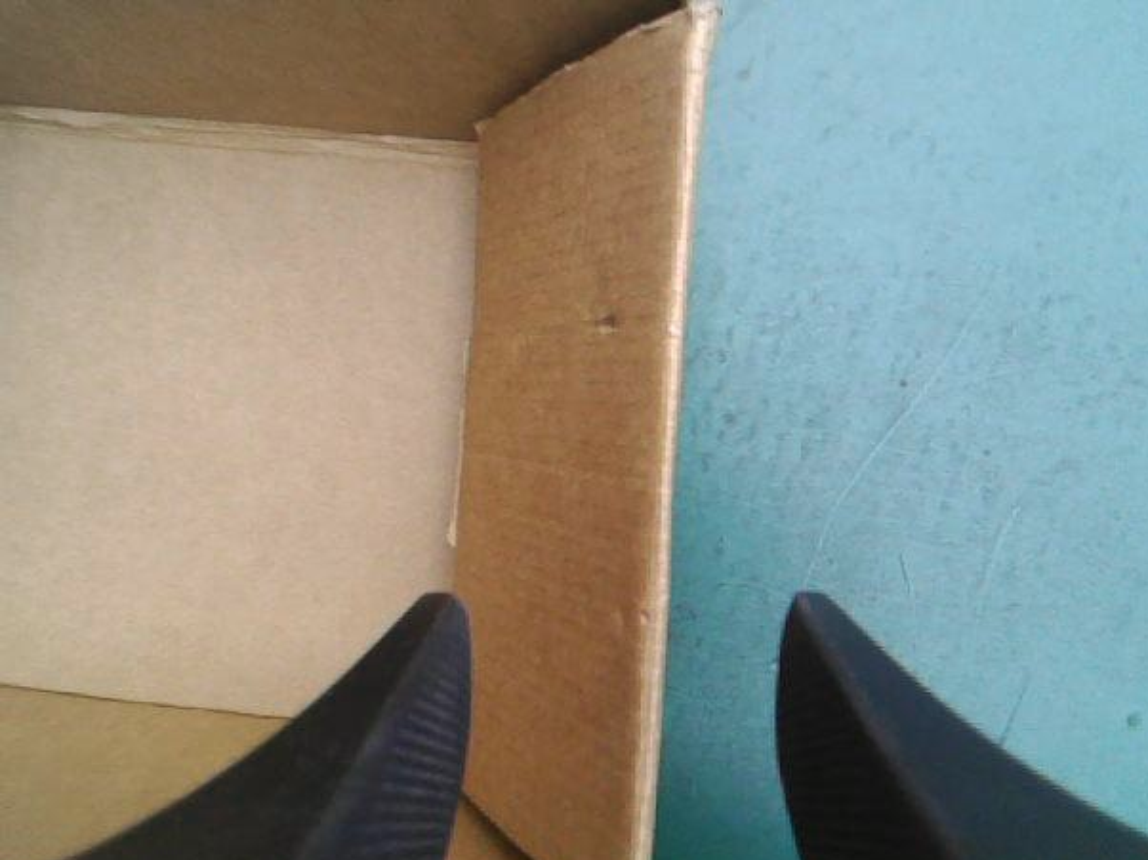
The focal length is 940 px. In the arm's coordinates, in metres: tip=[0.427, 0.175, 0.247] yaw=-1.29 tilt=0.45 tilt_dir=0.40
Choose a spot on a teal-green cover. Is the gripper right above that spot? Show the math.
Teal-green cover: at (950, 386)
Spot straight below the gripper: (629, 617)
Error right in the image ≈ 0.090 m
Error up in the image ≈ 0.057 m
Image right, in the arm's axes = (cos(yaw), sin(yaw)) = (cos(-1.29), sin(-1.29)) = (0.277, -0.961)
Image up, in the arm's axes = (-sin(yaw), cos(yaw)) = (0.961, 0.277)
Move = error right · image right + error up · image up = 0.090 · (0.277, -0.961) + 0.057 · (0.961, 0.277) = (0.080, -0.071) m
Target = tip + move = (0.427, 0.175) + (0.080, -0.071) = (0.507, 0.104) m
Distance to move = √(0.080² + (-0.071)²) = 0.107 m
Lined up (within 0.02 m)? 0.107 ≥ 0.02, so no
